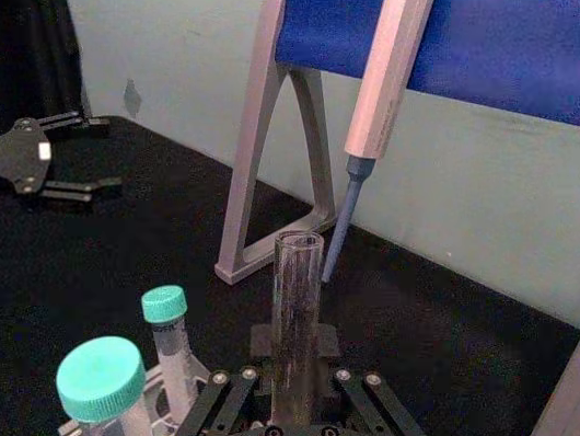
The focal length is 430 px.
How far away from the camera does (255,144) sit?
36.2cm

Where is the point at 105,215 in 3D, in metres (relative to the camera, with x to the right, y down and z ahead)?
(-0.225, -0.003, 0.517)

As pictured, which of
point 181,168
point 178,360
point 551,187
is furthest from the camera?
point 181,168

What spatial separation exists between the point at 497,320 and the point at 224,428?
0.334m

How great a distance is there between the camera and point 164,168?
0.632 m

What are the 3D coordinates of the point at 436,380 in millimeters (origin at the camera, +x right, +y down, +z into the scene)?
(109, 121, 330)

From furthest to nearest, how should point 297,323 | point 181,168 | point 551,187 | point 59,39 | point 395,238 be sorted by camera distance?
point 59,39 > point 181,168 > point 395,238 > point 551,187 > point 297,323

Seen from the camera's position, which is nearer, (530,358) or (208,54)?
(530,358)

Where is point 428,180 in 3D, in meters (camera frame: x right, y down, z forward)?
(0.136, -0.038, 0.430)

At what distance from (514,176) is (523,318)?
0.124 meters

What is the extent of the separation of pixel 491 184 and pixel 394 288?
129 millimetres

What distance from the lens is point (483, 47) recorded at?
0.240 meters

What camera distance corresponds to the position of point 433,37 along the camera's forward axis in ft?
0.840

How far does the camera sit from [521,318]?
0.385 meters

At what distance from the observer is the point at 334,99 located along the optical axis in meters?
0.471

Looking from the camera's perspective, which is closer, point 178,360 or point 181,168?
point 178,360

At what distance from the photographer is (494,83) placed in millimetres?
239

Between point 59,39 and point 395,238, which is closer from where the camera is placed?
point 395,238

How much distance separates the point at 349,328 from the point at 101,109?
76.3 centimetres

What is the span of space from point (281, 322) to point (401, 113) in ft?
1.088

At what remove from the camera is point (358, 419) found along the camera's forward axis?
0.415 ft

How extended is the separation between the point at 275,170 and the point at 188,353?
0.378 metres

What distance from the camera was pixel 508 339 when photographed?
36.6 centimetres
